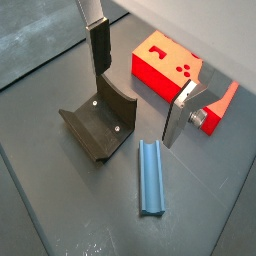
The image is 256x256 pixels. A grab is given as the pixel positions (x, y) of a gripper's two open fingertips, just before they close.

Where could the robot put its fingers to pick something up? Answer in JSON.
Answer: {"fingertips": [[133, 176], [165, 177]]}

